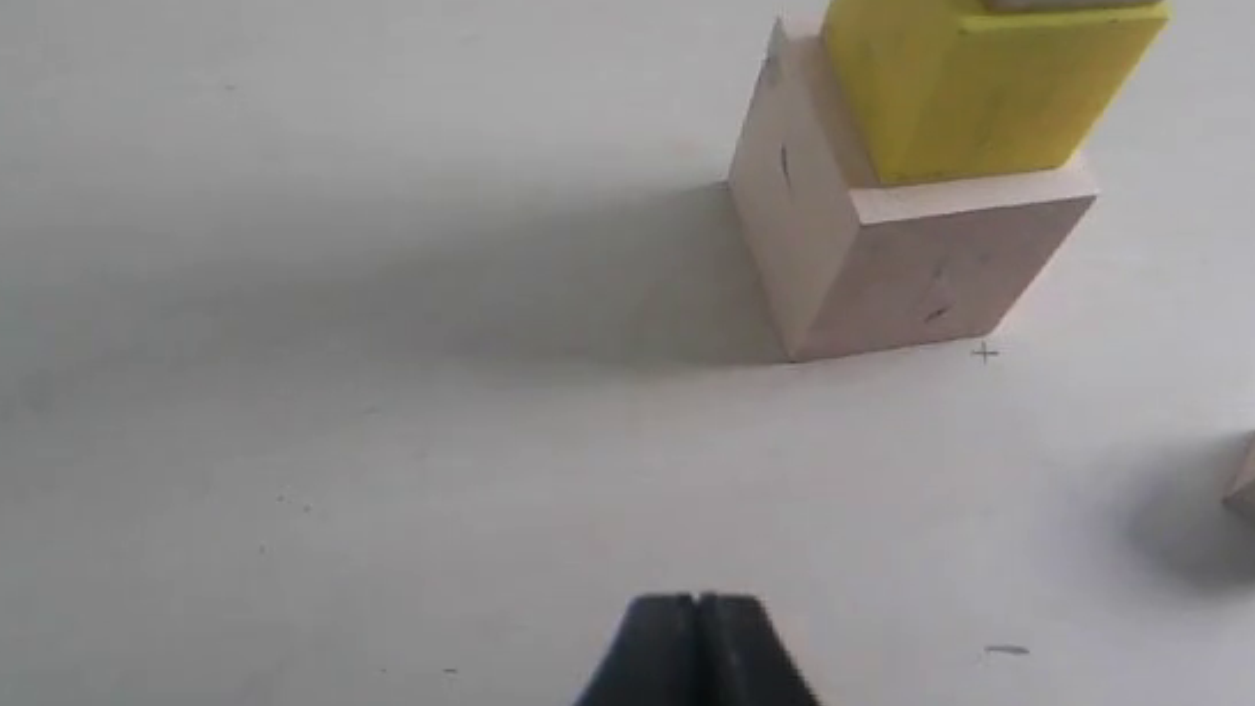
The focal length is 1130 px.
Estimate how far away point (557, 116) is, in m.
0.416
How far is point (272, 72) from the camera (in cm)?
40.0
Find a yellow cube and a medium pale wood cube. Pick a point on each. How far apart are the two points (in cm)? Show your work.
Yellow cube: pixel (961, 90), depth ≈ 29.3 cm
Medium pale wood cube: pixel (869, 267), depth ≈ 33.7 cm
Offset across the image ≈ 4.4 cm
Depth offset = 33.7 - 29.3 = 4.4 cm
Straight-line distance = √(offset across the image² + depth offset²) = √(4.4² + 4.4²) = 6.2 cm
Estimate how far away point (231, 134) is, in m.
0.384
